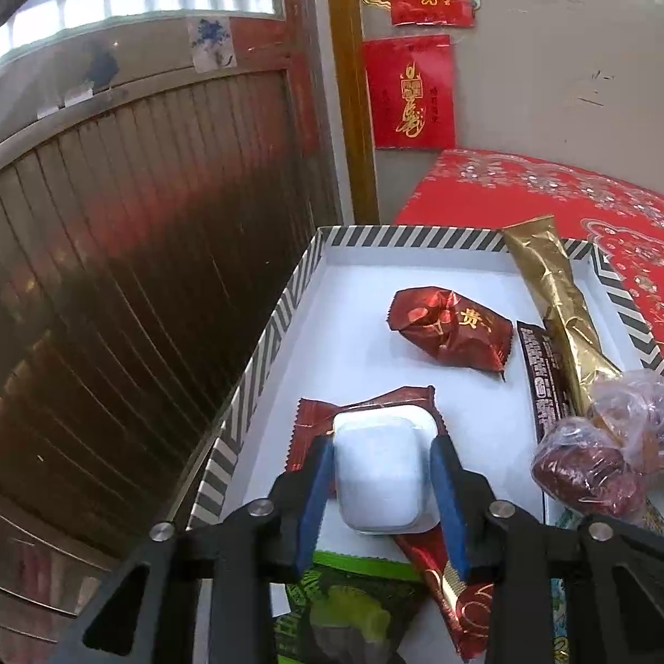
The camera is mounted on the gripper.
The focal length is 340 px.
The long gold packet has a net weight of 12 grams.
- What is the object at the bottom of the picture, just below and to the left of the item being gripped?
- It is a green and dark-coloured snack packet.
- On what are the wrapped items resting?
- They are resting in a shallow white box with a striped rim.
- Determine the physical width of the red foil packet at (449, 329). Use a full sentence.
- A grasp on the red foil packet at (449, 329) requires a jaw opening of about 4.0 cm.
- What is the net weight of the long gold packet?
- The net weight of the long gold packet is 12 grams.
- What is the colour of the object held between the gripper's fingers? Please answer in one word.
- White
